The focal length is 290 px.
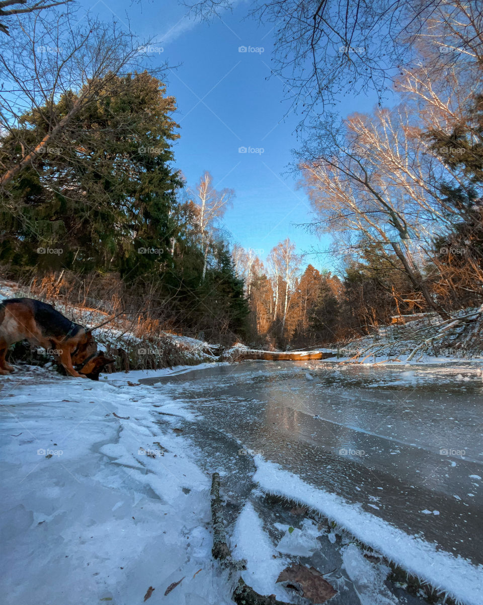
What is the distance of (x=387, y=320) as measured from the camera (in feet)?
34.0

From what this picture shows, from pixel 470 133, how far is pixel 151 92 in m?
10.6

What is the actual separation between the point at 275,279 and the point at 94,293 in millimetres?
26345

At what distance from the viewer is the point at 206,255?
1894cm

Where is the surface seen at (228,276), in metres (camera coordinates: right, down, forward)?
(-0.88, -1.75, 19.22)

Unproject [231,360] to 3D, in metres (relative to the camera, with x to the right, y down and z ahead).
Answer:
(-0.39, 2.27, 11.46)

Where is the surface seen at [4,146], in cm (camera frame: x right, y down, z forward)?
(-561, -371, 690)

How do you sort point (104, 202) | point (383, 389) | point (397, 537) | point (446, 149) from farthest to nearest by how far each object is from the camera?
point (446, 149) > point (104, 202) > point (383, 389) > point (397, 537)

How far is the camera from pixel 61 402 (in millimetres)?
2545

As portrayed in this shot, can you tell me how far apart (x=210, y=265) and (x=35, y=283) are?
44.6ft

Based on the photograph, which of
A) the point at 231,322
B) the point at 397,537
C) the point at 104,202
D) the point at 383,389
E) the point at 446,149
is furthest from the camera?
the point at 231,322

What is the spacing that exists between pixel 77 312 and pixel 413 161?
1073 centimetres

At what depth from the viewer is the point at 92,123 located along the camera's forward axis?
6.73m

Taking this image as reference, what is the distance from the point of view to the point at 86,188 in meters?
6.52

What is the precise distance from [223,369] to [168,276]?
625 cm

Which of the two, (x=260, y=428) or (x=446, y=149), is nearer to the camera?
(x=260, y=428)

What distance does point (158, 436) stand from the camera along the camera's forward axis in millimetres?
2148

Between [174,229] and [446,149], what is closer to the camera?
[446,149]

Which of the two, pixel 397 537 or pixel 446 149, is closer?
pixel 397 537

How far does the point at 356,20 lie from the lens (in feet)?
8.86

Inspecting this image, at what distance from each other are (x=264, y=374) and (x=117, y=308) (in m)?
4.82

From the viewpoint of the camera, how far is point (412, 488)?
4.45ft

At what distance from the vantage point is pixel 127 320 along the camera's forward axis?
8453 mm
